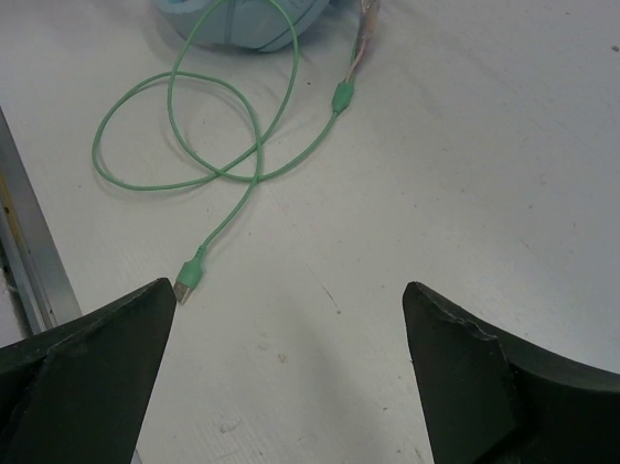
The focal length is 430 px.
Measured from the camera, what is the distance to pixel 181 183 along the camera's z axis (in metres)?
0.35

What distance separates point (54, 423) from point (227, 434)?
0.659ft

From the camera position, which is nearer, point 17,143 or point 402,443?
point 402,443

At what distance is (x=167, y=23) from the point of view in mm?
448

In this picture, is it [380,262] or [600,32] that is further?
[600,32]

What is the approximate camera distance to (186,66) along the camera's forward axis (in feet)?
1.36

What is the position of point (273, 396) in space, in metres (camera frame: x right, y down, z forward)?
(-0.023, 0.103, 0.267)

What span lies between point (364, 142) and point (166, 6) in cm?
22.0

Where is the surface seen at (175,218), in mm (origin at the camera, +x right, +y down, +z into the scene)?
(-105, -10, 336)

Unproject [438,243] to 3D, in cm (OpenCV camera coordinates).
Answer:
(9.0, 0.8, 30.3)

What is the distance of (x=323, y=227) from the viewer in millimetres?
318

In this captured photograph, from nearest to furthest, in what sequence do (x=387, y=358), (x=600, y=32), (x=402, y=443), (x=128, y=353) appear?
(x=128, y=353) → (x=402, y=443) → (x=387, y=358) → (x=600, y=32)

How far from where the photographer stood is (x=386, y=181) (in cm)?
33.1

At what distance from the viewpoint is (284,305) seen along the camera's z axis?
11.57 inches

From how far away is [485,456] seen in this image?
0.272 feet

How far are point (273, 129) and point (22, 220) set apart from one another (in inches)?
8.81

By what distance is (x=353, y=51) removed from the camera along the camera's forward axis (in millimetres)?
387

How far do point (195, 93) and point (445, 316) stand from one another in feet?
1.16

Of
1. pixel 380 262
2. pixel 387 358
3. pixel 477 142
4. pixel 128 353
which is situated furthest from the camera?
pixel 477 142

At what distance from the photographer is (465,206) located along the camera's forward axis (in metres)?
0.31

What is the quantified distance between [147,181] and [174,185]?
27 millimetres

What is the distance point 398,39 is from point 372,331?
0.896 feet
